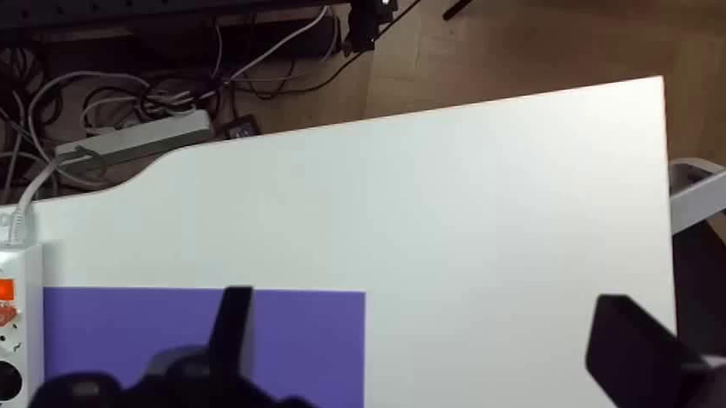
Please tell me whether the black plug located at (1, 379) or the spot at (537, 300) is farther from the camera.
the spot at (537, 300)
